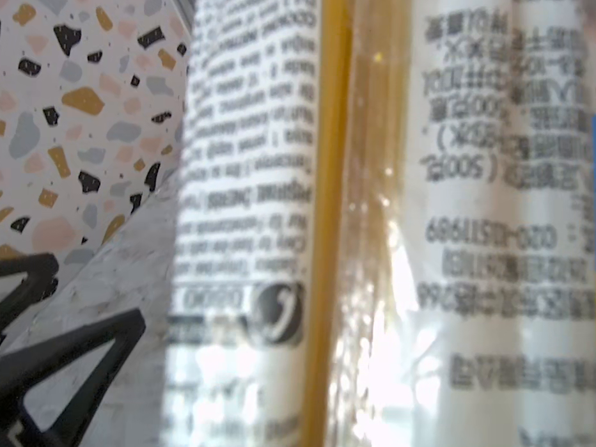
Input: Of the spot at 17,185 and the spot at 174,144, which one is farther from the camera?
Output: The spot at 174,144.
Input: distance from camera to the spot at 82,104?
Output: About 77.2 cm.
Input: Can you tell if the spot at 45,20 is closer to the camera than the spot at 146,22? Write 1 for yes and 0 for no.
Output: 1
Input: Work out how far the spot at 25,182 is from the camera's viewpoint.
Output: About 74.3 cm.
